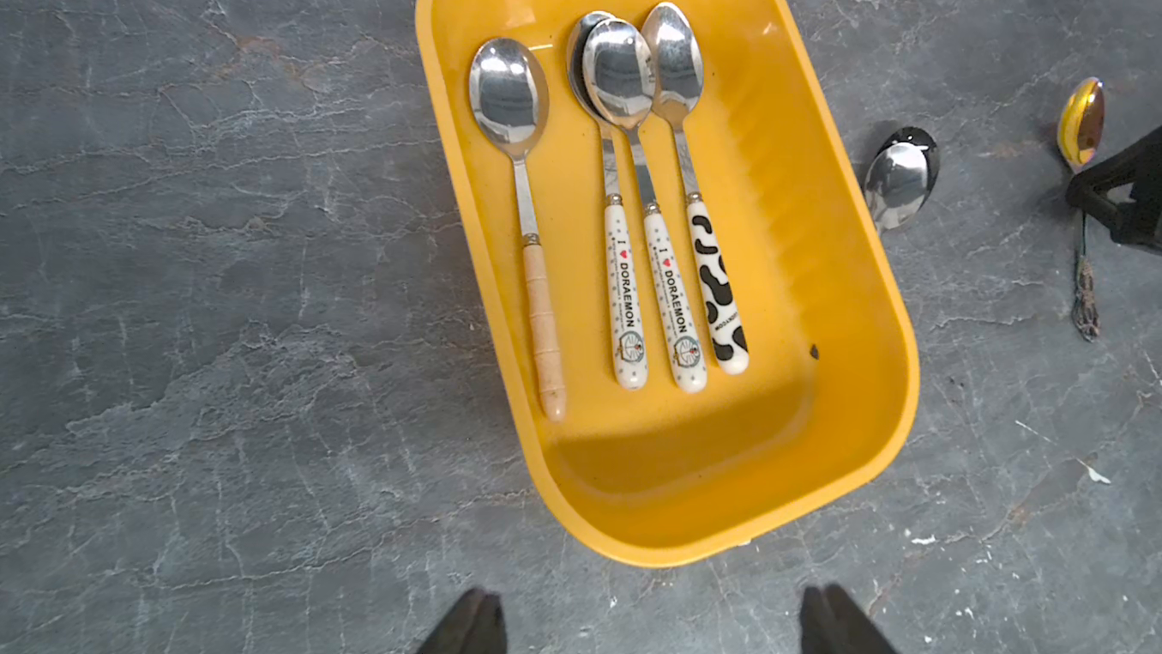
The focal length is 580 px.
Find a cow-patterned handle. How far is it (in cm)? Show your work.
Position in the image: (721, 305)
Endpoints: (698, 198), (735, 374)
Span in the image = √((735 - 698)² + (374 - 198)²) = 180 px
Physical span ≈ 8.4 cm
Depth = focal length · physical span / span in the image = 580 · 8.4 / 180 = 27.1 cm
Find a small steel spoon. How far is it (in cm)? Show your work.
Position in the image: (618, 76)
Endpoints: (607, 19), (681, 388)
Span in the image = √((681 - 607)² + (388 - 19)²) = 376 px
Physical span ≈ 17.1 cm
Depth = focal length · physical span / span in the image = 580 · 17.1 / 376 = 26.4 cm
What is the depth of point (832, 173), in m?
0.258
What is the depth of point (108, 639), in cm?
20.1
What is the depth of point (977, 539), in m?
0.300
